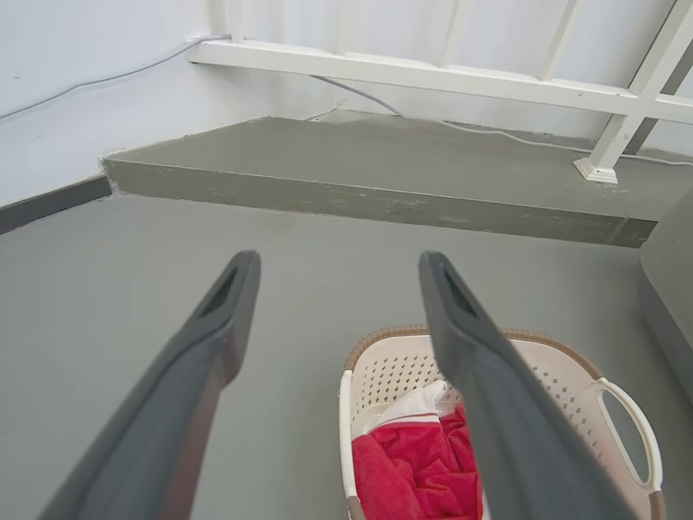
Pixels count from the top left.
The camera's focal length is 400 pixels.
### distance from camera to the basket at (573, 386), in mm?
Its depth is about 466 mm.

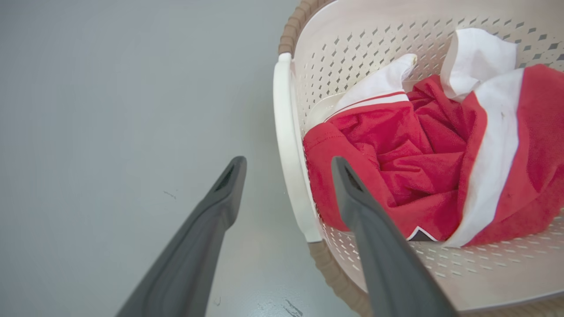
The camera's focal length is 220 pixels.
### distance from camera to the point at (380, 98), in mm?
Its depth is about 194 mm.

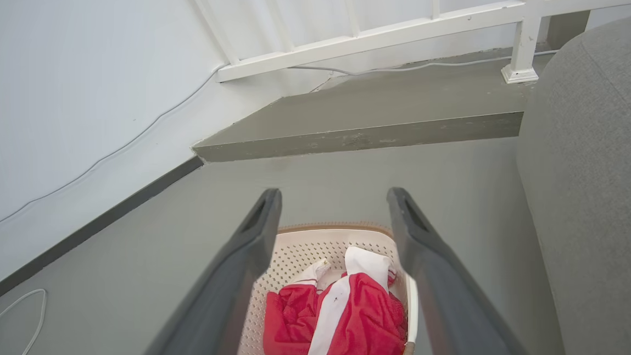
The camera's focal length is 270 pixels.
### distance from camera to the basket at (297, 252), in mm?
Its depth is about 506 mm.

